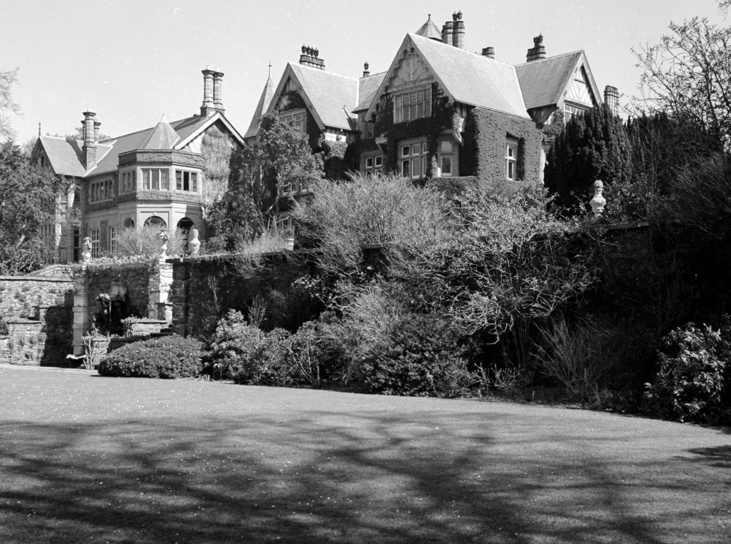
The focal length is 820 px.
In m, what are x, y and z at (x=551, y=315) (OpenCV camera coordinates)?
(3.53, 0.82, 15.74)

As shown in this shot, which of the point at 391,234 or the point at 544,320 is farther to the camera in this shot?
the point at 391,234

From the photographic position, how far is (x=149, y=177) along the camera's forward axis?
166 feet

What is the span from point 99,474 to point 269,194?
3358 centimetres

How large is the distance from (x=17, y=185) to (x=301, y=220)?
69.0ft

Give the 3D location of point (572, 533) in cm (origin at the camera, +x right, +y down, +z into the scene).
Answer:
(133, 167, 539)

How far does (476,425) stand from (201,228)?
42.6m

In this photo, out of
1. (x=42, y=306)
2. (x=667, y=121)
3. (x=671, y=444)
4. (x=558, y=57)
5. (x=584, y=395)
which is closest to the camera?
(x=671, y=444)

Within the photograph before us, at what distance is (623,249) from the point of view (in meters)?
14.8

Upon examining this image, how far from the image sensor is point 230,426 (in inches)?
385

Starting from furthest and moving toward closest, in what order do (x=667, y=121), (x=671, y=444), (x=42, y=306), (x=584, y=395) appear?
1. (x=42, y=306)
2. (x=667, y=121)
3. (x=584, y=395)
4. (x=671, y=444)

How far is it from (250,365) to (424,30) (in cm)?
3027

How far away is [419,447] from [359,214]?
12.3m

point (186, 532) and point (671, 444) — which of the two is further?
point (671, 444)

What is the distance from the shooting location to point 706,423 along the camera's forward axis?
11.4 meters

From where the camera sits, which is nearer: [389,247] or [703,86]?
[703,86]

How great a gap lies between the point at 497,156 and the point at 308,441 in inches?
1192

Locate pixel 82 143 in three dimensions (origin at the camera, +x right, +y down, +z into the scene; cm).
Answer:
(-2098, -955, 6012)

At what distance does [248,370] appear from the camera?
62.0ft

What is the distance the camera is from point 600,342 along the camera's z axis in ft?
46.8

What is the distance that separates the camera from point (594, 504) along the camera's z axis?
6.12 meters

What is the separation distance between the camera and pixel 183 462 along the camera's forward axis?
741 cm

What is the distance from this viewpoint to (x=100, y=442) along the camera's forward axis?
840 centimetres
